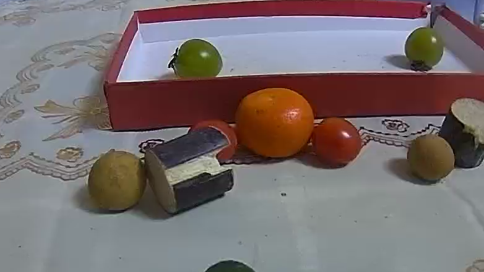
If the picture were reflected across its vertical centre line, is the yellow-green fruit at pixel column 115, row 175 then to the left or right of the dark green fruit at pixel column 197, row 58?
Answer:
Right
Suppose wrapping paper unrolled sideways across the frame reached the yellow-green fruit at pixel column 115, row 175 first and the dark green fruit at pixel column 197, row 58 second. Which edge, right or left, did it start at?
Answer:
Left
Assuming they are the same real size, which would fill more of this camera's frame, the dark green fruit at pixel column 197, row 58 or the yellow-green fruit at pixel column 115, row 175?
Answer:
The yellow-green fruit
Flicking between left and right images of a stereo camera here, which would appear to jump more: the yellow-green fruit at pixel column 115, row 175 or the dark green fruit at pixel column 197, row 58?
Answer:
The yellow-green fruit
